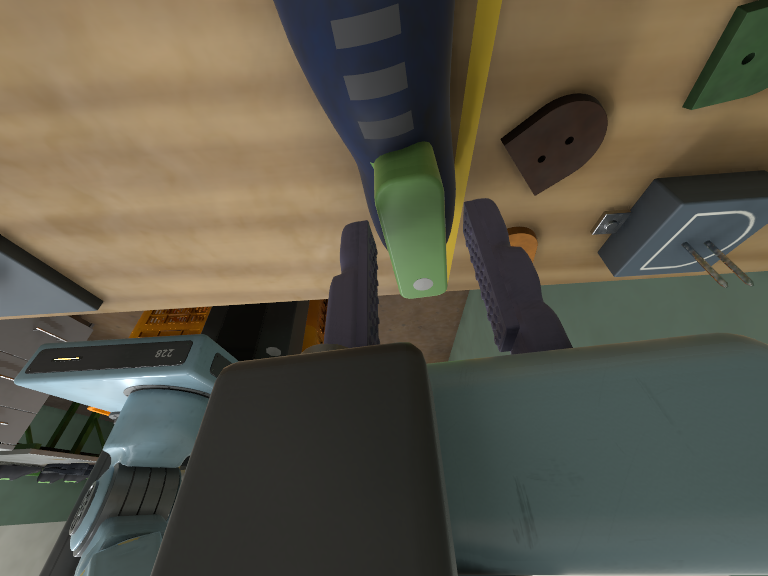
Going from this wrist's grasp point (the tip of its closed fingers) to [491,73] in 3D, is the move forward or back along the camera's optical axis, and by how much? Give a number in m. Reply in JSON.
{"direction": "forward", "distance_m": 0.044}

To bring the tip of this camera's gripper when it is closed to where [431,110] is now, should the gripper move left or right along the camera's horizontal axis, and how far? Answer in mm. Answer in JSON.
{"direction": "right", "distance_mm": 24}

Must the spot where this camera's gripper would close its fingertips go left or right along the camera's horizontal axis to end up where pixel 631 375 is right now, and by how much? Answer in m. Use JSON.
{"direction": "right", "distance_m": 0.047}

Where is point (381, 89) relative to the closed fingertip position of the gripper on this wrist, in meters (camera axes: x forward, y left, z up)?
(-0.016, -0.003, 0.049)

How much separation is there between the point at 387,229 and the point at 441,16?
82 millimetres

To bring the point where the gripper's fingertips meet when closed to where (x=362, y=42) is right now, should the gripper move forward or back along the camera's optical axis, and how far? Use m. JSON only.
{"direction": "back", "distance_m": 0.020}

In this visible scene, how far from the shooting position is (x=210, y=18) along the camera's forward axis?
0.139 meters

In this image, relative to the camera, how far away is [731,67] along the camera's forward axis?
15.6cm

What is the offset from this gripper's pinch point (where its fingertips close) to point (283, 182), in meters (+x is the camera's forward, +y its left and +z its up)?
(0.095, 0.073, 0.058)

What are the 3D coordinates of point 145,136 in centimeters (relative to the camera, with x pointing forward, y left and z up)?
(18.2, 15.7, 10.0)

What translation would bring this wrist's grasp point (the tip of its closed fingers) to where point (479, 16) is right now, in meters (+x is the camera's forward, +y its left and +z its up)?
(0.025, -0.053, 0.115)

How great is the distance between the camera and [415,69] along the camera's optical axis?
4.03 inches

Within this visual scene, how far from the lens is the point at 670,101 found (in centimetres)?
17.6

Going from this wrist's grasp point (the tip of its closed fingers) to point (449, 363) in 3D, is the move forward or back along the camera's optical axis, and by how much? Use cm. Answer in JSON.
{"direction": "back", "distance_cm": 5.8}

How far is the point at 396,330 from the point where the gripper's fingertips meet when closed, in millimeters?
1988

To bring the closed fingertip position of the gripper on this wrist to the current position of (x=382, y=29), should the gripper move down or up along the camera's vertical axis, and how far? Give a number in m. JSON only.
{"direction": "up", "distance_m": 0.066}

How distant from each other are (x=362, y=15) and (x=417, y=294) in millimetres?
121

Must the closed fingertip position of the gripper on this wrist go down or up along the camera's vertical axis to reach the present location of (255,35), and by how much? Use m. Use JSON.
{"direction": "up", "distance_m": 0.109}

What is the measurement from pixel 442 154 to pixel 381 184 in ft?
0.172

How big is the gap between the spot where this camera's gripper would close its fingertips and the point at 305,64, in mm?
75
